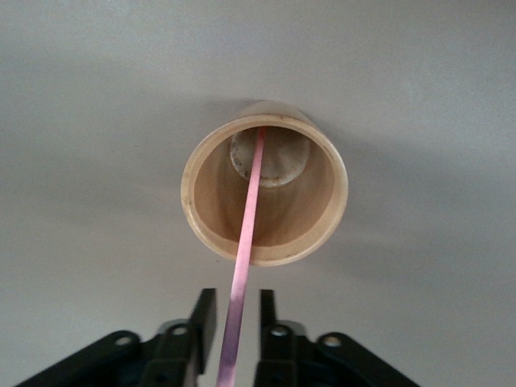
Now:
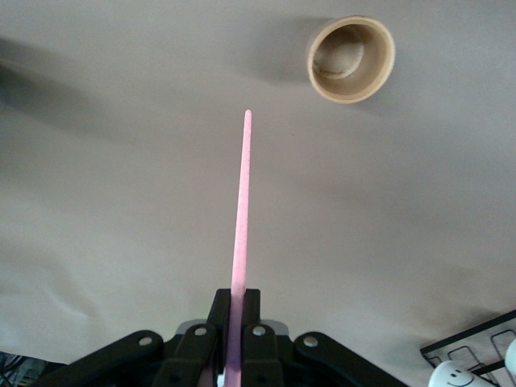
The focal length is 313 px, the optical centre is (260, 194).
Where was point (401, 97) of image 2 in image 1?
[374, 209]
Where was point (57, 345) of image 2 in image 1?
out of view
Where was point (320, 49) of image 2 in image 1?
[244, 142]
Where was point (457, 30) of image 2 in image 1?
[446, 116]
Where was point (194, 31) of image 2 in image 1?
[53, 121]
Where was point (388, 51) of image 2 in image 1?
[336, 177]
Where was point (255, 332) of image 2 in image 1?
on the gripper
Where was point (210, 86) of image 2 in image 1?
[86, 198]
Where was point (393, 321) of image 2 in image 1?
out of view
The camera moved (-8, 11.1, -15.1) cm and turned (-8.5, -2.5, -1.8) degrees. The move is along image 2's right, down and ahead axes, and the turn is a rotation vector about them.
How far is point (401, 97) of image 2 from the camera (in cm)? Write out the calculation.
In image 1: (374, 209)
Lens distortion: small
With the camera's turn undone = (374, 209) rotated by (8.5, 2.5, 1.8) degrees = (390, 166)
Parallax in y = 166 - 97 = 69 px
Pixels from centre = 166 - 194 = -28 px
Depth = (focal length · move down - pixels from centre · move ahead) / parallax = (313 · 11.1 - (-28) · (-15.1)) / 69 = (3474.3 - 422.8) / 69 = 3051.5 / 69 = 44.2 cm
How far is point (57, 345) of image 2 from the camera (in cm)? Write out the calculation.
In image 1: out of view, so can't triangulate
Depth ≈ 78.5 cm
